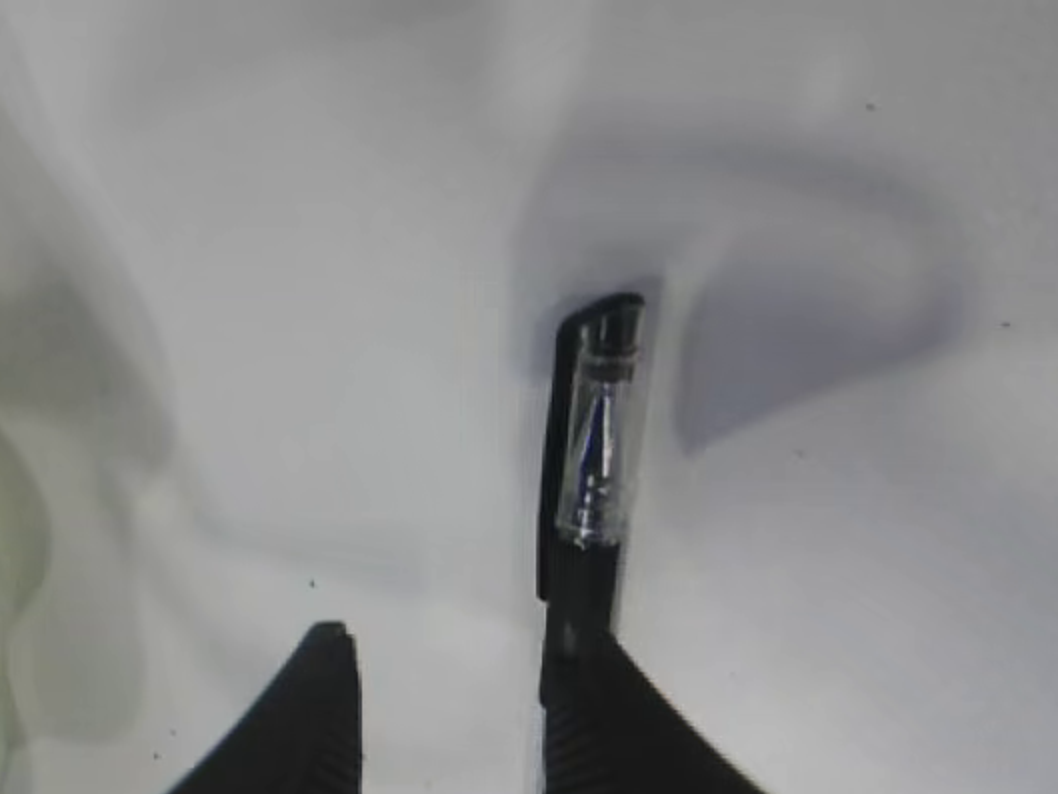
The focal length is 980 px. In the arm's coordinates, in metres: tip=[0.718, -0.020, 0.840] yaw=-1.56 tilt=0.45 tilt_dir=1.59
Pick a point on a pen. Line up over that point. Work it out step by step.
Pen: pixel (589, 451)
Where the gripper would land: (545, 512)
Offset right in the picture: about 0.006 m
Offset up in the picture: about 0.011 m
Picture right, in the arm's axes = (cos(yaw), sin(yaw)) = (cos(-1.56), sin(-1.56)) = (0.011, -1.000)
Picture up, in the arm's axes = (-sin(yaw), cos(yaw)) = (1.000, 0.011)
Move = offset right * picture right + offset up * picture up = 0.006 * (0.011, -1.000) + 0.011 * (1.000, 0.011) = (0.011, -0.006) m
New position = tip + move = (0.718, -0.020) + (0.011, -0.006) = (0.729, -0.026) m
Length of the move = sqrt(0.011^2 + (-0.006)^2) = 0.013 m
Lined up already (within 0.02 m)? 0.013 < 0.02, so yes
